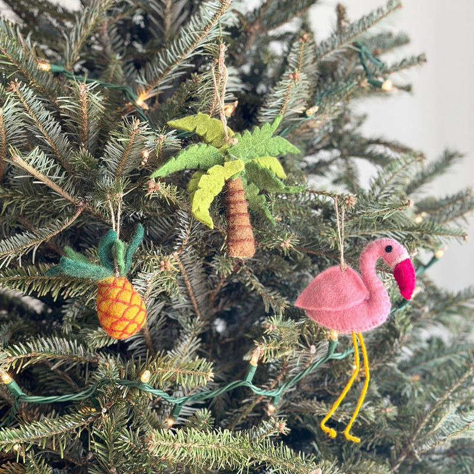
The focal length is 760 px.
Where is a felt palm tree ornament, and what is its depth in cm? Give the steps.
Position in the image: (231, 173)
Opposite edges: (205, 114), (253, 253)
Span in pixels = √((253 - 205)² + (253 - 114)²) = 147 px
Real span ≈ 13.1 cm
Depth = focal length × real span / span in pixels = 760 × 13.1 / 147 = 67.7 cm
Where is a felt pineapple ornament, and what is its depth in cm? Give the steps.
Position in the image: (111, 283)
Opposite edges: (99, 244), (131, 335)
Span in pixels = √((131 - 99)² + (335 - 244)²) = 96 px
Real span ≈ 8.1 cm
Depth = focal length × real span / span in pixels = 760 × 8.1 / 96 = 64.1 cm
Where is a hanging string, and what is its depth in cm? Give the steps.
Position in the image: (221, 89)
Opposite edges: (219, 47), (226, 141)
Span in pixels = √((226 - 219)² + (141 - 47)²) = 94 px
Real span ≈ 8.4 cm
Depth = focal length × real span / span in pixels = 760 × 8.4 / 94 = 67.9 cm
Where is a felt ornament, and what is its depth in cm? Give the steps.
Position in the image: (356, 304)
Opposite edges: (321, 427), (376, 240)
Span in pixels = √((376 - 321)² + (427 - 240)²) = 195 px
Real span ≈ 17.6 cm
Depth = focal length × real span / span in pixels = 760 × 17.6 / 195 = 68.6 cm
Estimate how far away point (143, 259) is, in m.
0.681
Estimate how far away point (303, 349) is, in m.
0.739
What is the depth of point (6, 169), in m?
0.725
